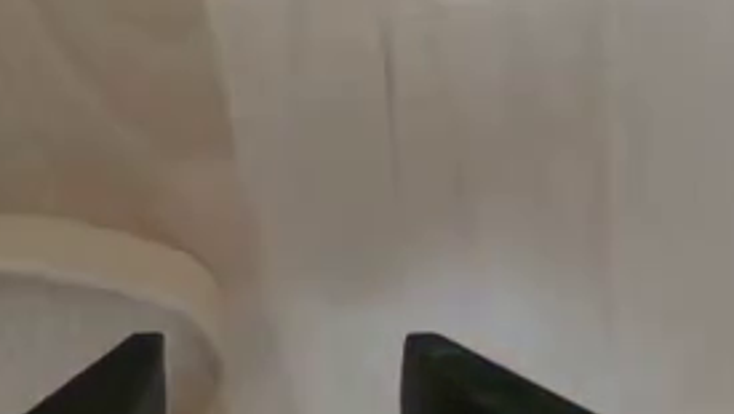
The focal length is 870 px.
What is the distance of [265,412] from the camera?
12.7cm

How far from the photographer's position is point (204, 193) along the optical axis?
11.5cm

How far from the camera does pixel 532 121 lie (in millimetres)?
118

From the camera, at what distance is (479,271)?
12.4cm

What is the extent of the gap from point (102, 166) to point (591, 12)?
0.212 feet

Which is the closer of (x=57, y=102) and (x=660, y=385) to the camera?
(x=57, y=102)

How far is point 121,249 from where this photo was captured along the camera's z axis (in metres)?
0.112

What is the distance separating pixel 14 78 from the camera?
0.346 feet

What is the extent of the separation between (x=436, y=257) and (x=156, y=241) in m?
0.038

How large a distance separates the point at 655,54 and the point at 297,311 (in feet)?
0.185

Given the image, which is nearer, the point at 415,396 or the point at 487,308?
the point at 415,396

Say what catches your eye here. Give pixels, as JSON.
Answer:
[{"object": "tan band", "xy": [38, 257]}]

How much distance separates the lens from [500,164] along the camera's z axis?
0.119 m

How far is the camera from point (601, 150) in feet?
0.396

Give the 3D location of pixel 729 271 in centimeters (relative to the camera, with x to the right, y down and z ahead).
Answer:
(4.8, 0.9, 13.0)

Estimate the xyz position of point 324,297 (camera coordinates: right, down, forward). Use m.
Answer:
(-0.006, 0.013, 0.122)
